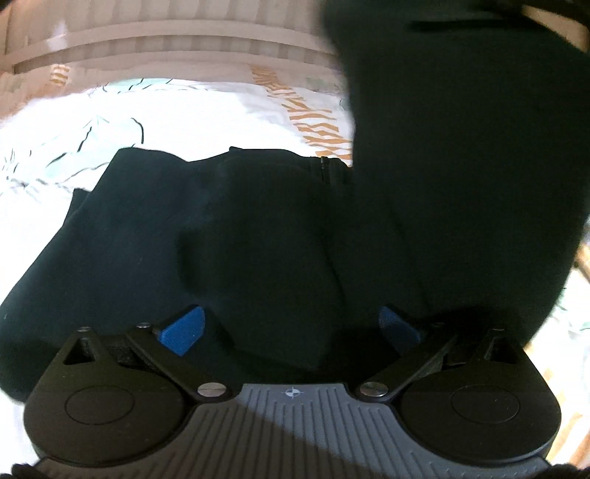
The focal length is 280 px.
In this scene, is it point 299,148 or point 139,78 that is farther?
point 139,78

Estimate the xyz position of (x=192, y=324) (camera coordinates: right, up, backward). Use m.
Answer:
(-0.045, -0.035, -0.114)

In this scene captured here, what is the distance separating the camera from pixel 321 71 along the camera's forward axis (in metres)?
0.987

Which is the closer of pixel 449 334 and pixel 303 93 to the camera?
pixel 449 334

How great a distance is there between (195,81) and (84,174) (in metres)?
0.547

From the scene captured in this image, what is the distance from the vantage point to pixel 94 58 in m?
0.690

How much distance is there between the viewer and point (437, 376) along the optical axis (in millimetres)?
60

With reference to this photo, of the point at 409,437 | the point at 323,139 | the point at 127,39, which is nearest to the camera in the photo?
the point at 409,437

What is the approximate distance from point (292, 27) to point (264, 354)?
123.2cm

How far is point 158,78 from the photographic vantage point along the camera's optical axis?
61.7 centimetres

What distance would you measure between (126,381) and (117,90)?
0.782m

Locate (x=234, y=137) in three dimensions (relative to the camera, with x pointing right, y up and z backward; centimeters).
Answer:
(-8.6, 16.0, -37.6)

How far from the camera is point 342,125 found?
52.2cm

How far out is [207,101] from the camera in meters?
0.494

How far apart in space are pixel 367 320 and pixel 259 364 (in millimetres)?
57

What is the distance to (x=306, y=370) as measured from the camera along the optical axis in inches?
4.78

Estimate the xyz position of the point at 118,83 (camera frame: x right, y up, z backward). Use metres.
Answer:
(-0.514, 0.483, -0.581)

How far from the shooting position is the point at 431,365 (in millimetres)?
70

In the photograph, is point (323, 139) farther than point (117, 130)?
Yes

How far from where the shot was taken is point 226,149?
1.102 ft

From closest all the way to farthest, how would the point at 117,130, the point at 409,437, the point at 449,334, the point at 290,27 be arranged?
the point at 409,437, the point at 449,334, the point at 117,130, the point at 290,27

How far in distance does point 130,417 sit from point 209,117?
19.06 inches

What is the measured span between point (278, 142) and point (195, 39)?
2.851 feet
